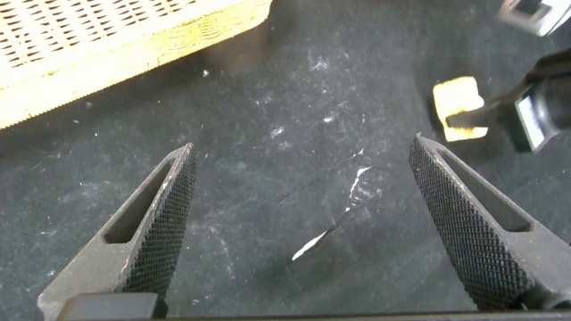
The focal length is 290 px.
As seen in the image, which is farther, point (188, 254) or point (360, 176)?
point (360, 176)

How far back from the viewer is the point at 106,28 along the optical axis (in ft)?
0.798

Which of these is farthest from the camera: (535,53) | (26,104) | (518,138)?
(535,53)

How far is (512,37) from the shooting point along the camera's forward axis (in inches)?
16.61

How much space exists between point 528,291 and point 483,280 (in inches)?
0.57

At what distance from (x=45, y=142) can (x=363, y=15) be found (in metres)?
0.339

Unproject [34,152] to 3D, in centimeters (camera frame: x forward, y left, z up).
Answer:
(22.5, 19.4, 0.6)

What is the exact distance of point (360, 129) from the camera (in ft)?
1.043

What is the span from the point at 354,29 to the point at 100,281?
1.115ft

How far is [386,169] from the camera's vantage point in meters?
0.326

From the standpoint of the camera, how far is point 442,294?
33.7 centimetres

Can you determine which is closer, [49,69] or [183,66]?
[49,69]

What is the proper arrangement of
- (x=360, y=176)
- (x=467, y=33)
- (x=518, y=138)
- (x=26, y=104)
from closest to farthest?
(x=26, y=104) < (x=518, y=138) < (x=360, y=176) < (x=467, y=33)

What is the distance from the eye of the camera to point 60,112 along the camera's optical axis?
0.763 feet

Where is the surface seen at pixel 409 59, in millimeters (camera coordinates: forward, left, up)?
(352, -159, 123)

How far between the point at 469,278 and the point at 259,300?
213mm

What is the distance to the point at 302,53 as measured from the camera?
299 mm

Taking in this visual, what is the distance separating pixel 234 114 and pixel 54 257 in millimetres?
184

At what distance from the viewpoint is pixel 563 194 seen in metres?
0.426

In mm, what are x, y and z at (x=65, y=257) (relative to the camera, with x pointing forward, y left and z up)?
(225, 169, -78)

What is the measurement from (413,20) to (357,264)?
0.997 feet

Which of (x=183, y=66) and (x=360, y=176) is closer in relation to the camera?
(x=183, y=66)

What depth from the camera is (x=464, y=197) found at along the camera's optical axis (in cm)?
8.5
